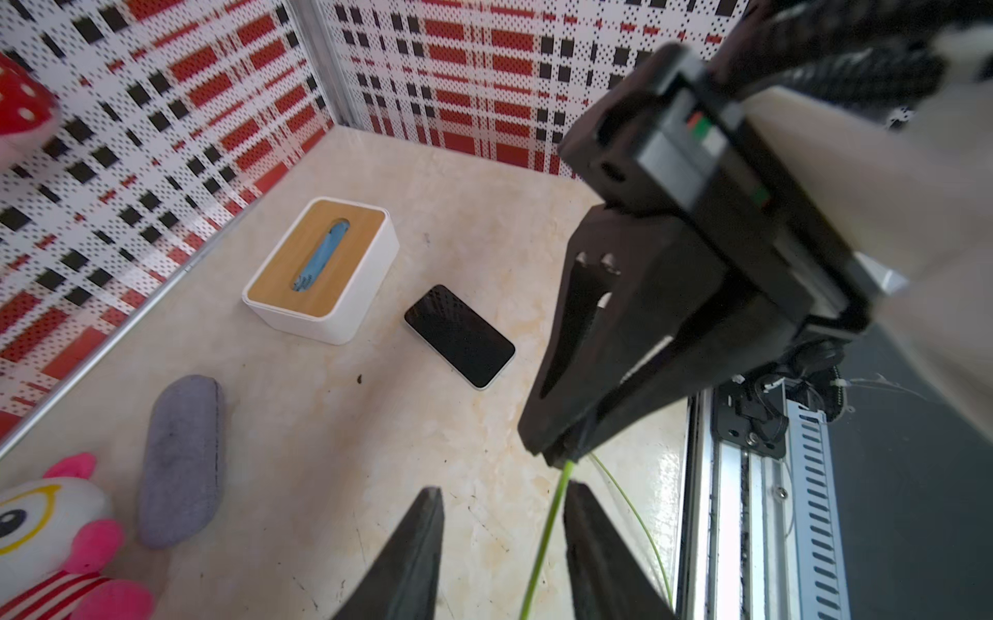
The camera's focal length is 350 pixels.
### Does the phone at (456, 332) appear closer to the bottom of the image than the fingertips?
no

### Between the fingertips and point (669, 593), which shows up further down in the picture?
point (669, 593)

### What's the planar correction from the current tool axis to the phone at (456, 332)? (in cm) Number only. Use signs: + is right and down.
-5.7, 14.2

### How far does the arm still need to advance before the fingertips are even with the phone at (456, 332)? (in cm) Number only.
32.4

